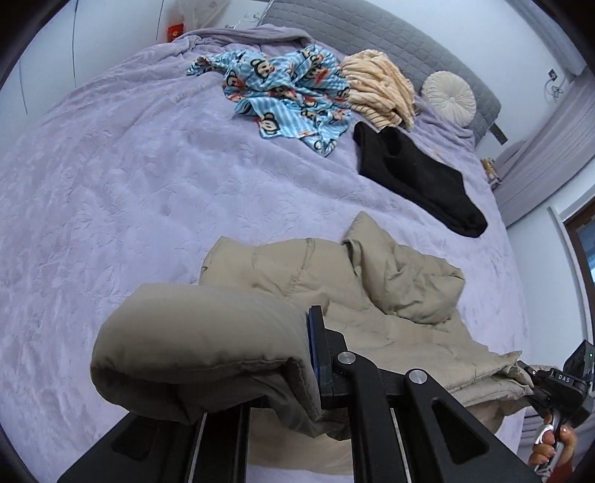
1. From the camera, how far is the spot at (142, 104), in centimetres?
Roughly 34.7 cm.
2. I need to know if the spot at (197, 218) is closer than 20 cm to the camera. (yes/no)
No.
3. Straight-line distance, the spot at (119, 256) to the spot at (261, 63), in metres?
Roughly 0.503 m.
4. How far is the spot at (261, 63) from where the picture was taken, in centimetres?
Roughly 39.9 cm.
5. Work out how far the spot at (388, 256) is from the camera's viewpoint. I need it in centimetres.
Roughly 31.3 cm.
